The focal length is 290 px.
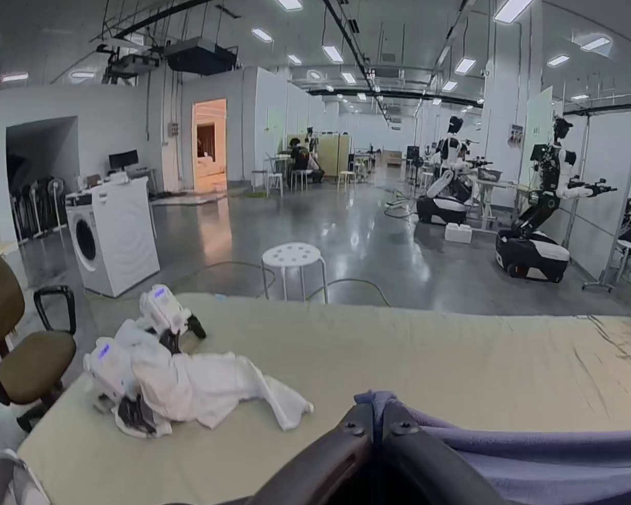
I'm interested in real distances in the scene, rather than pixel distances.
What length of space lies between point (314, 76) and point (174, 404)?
781.4cm

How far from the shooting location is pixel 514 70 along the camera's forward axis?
4014 millimetres

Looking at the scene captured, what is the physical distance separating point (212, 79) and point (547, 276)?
7681 mm

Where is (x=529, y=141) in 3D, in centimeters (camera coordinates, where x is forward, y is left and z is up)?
(320.1, -293.5, 170.0)

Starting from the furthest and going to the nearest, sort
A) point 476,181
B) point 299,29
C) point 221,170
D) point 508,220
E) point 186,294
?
point 221,170 > point 299,29 > point 508,220 > point 476,181 > point 186,294

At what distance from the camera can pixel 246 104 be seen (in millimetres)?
6203

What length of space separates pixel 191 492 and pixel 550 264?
2.79m

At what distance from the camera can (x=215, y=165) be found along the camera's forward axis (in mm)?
7064

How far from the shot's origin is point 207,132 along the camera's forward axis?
6810 millimetres

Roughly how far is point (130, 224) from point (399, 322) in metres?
2.23

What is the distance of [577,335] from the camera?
66.9 cm

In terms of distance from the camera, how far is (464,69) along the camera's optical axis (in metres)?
5.22

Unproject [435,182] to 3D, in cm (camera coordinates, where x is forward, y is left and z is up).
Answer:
(370.1, -160.4, 99.9)

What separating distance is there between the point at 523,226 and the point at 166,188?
729.1 centimetres

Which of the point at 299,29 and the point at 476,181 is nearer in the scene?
the point at 476,181

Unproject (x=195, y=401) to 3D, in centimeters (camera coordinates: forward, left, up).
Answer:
(55.3, 27.5, -30.8)

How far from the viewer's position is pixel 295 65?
6.64 meters

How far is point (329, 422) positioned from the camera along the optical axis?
20.69 inches

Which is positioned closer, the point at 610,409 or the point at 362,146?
the point at 610,409

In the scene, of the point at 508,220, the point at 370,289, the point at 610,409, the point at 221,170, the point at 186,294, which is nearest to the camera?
the point at 610,409

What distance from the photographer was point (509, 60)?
13.136 feet

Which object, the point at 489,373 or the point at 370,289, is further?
the point at 370,289

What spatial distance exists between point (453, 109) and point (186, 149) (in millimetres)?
6451
